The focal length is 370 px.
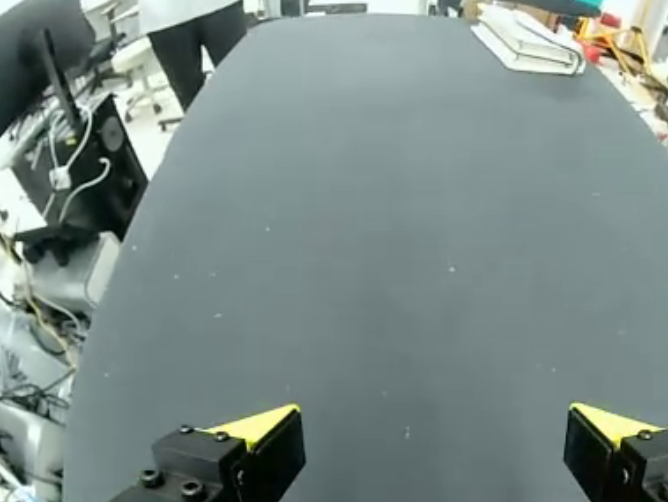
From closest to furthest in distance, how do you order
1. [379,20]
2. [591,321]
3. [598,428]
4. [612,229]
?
[598,428]
[591,321]
[612,229]
[379,20]

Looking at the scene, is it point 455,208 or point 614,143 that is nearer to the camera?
point 455,208

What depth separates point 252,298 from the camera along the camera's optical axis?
0.282m

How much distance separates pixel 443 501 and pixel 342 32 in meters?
0.712

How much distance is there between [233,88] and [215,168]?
0.188m

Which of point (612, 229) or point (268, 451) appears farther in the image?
point (612, 229)

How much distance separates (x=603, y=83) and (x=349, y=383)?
0.669 meters

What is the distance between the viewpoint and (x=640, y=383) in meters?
0.197

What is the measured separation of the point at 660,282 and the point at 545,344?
155mm

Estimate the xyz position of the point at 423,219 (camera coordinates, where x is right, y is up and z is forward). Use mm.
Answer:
(77, 28, 314)

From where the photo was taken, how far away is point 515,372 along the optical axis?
22.3 cm

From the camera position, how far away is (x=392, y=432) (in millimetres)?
211

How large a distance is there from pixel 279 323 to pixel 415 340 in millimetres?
98

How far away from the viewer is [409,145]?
1.249 ft

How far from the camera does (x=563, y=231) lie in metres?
0.293

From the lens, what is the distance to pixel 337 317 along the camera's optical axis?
0.867 feet

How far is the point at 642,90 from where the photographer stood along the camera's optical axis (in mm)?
1880

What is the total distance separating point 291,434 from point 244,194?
0.283 meters

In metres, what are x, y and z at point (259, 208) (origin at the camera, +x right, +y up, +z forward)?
(-0.069, 0.039, 0.340)

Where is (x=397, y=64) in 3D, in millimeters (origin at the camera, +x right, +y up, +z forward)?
(81, 285, 511)

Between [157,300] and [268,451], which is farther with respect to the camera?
[157,300]

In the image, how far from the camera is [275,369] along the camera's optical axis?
24.5cm

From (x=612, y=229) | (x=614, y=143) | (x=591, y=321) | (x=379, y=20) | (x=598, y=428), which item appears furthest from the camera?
(x=379, y=20)
